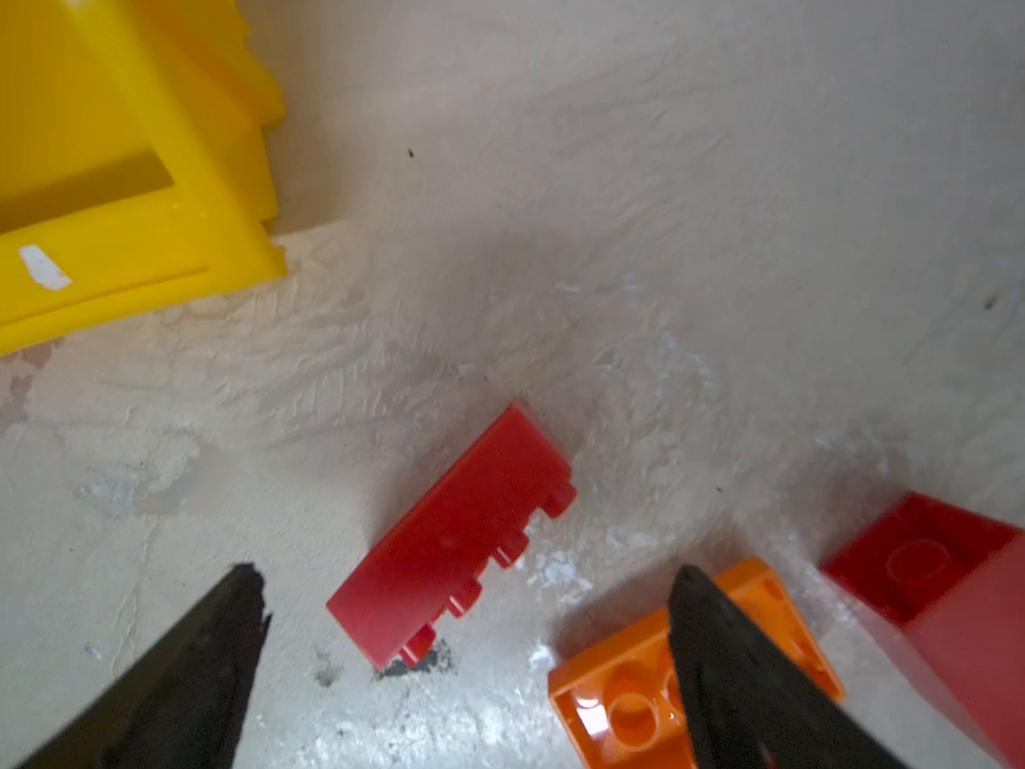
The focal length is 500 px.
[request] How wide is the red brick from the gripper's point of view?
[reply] Looks like 22 millimetres.
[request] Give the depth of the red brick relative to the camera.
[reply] Estimated at 117 millimetres.
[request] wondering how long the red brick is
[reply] It's 65 millimetres long.
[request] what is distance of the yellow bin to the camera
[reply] 127 millimetres or so.
